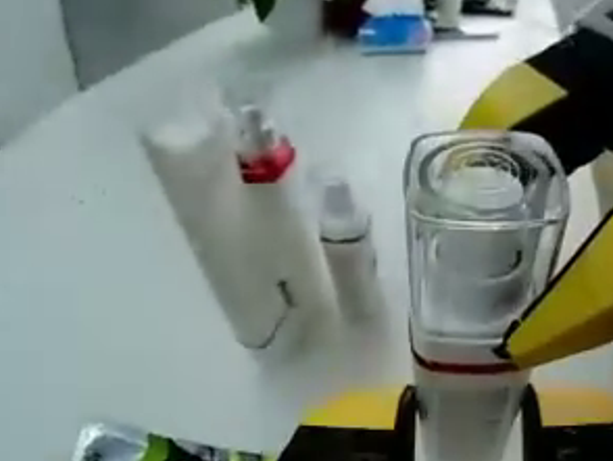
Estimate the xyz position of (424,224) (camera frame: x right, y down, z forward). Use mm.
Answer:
(19, -1, 69)

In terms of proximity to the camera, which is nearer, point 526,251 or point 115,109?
point 526,251

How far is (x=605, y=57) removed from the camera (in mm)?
84

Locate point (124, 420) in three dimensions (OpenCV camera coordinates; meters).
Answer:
(-0.142, 0.133, 0.280)

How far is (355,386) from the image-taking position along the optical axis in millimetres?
268

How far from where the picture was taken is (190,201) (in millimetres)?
204

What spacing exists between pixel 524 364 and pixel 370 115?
540 mm

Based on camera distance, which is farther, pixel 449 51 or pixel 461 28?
pixel 461 28

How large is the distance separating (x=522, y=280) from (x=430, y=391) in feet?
0.126

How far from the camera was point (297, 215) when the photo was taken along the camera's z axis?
26.8 centimetres

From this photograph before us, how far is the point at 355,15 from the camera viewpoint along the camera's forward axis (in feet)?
3.112

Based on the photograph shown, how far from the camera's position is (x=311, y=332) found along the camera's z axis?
308 millimetres

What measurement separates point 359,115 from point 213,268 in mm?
412

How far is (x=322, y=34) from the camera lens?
3.260ft

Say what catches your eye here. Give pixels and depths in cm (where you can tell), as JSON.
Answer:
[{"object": "blue tissue box", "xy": [397, 28], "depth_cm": 76.3}, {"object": "white tube", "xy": [209, 230], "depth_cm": 21.6}, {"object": "white table", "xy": [57, 309]}, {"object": "small white bottle", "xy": [349, 249], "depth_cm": 25.6}, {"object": "red-collared spray bottle", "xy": [270, 215], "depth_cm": 25.7}]

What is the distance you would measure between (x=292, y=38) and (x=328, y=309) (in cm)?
76.1

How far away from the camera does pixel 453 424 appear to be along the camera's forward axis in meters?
0.096

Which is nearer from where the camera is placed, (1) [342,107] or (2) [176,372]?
(2) [176,372]
